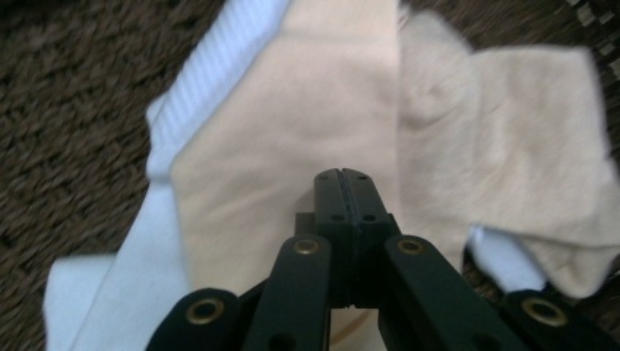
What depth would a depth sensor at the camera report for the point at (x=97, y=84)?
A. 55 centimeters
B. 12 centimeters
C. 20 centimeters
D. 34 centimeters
B

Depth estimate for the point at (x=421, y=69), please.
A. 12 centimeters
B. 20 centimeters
A

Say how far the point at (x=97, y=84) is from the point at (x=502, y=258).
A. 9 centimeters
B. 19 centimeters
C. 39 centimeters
B

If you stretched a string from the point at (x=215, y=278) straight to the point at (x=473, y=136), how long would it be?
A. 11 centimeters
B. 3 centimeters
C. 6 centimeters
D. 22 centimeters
A

